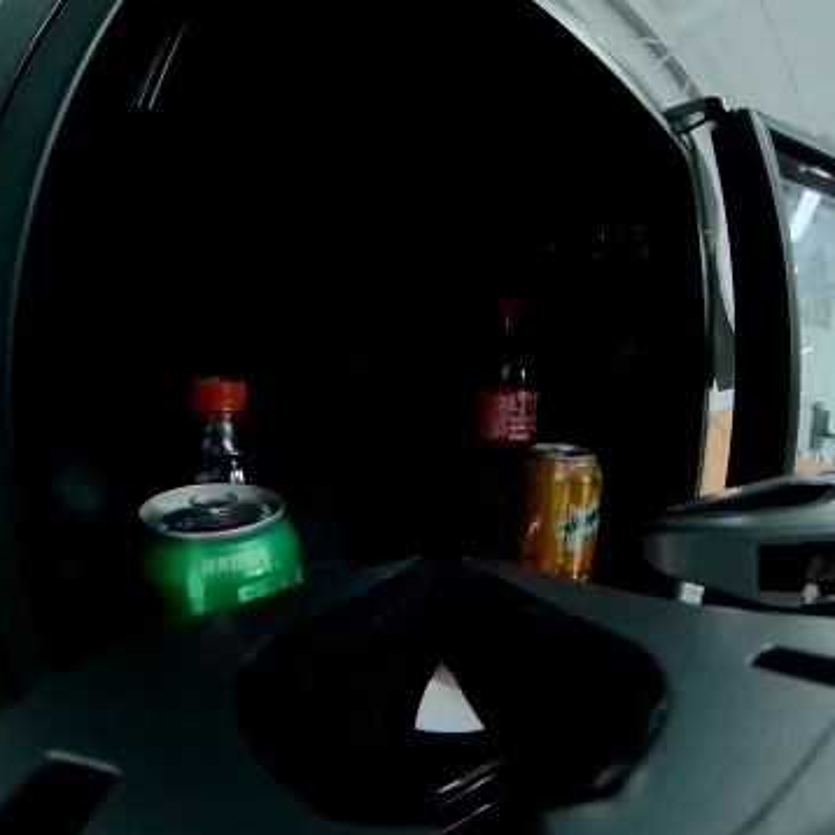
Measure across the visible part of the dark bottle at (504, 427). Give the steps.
Physical size ≈ 4.8 cm
Opposite edges: (476, 427), (535, 427)
Apparent size = 535 − 476 = 59 px
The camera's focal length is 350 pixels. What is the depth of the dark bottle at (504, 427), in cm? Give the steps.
Depth = focal length × physical size ÷ apparent size = 350 × 4.8 ÷ 59 = 28.5 cm
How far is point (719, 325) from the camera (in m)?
0.222
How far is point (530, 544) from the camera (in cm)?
23.6
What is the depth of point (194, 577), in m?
0.087
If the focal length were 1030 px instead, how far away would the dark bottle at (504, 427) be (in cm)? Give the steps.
Depth = focal length × physical size ÷ apparent size = 1030 × 4.8 ÷ 59 = 83.8 cm
